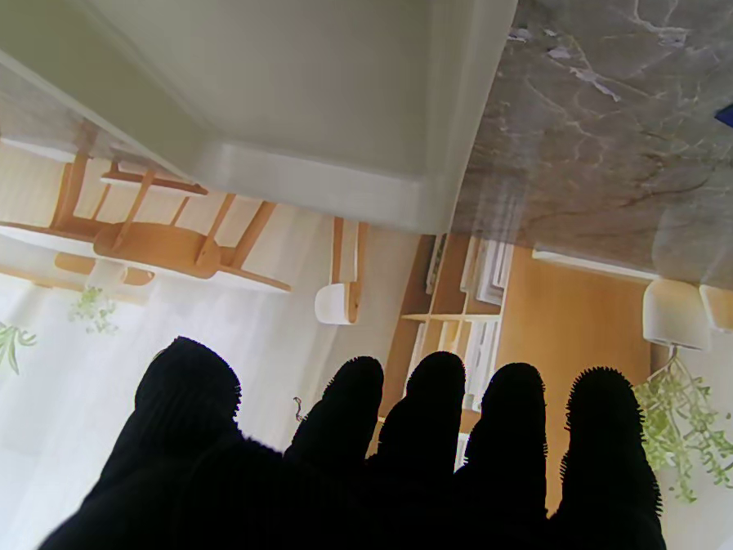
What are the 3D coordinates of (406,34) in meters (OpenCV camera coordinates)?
(0.018, -0.104, 0.194)

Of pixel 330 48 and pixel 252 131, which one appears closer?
pixel 330 48

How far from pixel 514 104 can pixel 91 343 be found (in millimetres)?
524

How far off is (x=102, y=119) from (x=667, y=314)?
548mm

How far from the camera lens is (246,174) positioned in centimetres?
38.8

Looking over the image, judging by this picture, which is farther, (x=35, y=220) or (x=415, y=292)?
(x=35, y=220)

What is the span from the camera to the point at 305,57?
23.2cm

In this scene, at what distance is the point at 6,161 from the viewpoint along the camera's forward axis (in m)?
0.617

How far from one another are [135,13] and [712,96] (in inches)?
10.65

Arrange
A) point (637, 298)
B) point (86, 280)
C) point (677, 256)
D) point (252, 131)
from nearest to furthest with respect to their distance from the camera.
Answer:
point (252, 131) → point (677, 256) → point (637, 298) → point (86, 280)

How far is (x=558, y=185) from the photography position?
1.024 ft

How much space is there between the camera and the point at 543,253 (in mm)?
508

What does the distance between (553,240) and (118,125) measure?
390mm

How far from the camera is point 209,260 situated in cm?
55.6

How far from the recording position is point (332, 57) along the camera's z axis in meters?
0.226

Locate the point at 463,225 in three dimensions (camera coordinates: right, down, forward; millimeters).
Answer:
(106, -53, 480)

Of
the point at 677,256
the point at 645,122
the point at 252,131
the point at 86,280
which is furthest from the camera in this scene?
the point at 86,280

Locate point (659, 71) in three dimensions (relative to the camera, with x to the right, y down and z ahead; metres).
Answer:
(0.118, -0.082, 0.175)

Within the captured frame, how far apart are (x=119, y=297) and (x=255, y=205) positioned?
19.6cm

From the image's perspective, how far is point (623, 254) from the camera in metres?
0.436

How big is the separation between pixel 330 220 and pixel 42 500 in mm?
422

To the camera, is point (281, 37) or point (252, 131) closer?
point (281, 37)

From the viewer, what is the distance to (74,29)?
237mm
